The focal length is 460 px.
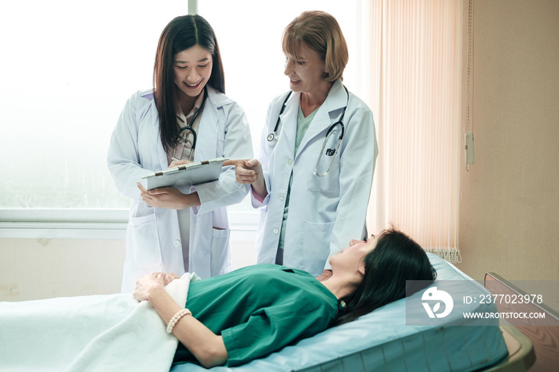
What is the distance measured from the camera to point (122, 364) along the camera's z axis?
46.0 inches

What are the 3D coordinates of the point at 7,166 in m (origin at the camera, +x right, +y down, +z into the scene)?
(-1.87, -0.13, 3.14)

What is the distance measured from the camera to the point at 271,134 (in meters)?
1.94

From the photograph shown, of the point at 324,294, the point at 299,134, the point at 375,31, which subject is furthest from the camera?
the point at 375,31

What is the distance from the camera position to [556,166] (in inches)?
107

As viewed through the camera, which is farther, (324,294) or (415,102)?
(415,102)

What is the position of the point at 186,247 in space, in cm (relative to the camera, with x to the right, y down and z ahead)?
(-39, 26, 193)

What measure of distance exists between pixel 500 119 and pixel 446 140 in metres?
0.35

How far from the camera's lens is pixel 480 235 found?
9.13 feet

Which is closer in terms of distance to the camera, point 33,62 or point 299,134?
point 299,134

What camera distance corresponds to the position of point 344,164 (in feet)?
5.73

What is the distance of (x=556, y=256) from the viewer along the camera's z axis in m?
2.74

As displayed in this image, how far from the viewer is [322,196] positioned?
1772 mm

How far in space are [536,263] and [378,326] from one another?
78.3 inches

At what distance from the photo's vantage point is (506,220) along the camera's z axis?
2.76 m

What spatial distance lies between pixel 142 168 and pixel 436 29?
1.86 metres

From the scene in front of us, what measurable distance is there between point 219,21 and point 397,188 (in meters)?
1.53

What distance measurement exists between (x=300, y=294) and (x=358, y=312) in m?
0.21

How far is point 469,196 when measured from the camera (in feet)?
9.11

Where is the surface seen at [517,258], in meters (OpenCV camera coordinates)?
(1.45, 0.44, 2.77)

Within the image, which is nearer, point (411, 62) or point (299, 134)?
point (299, 134)

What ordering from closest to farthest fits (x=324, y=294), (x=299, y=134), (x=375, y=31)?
(x=324, y=294), (x=299, y=134), (x=375, y=31)

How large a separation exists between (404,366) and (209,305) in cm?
57
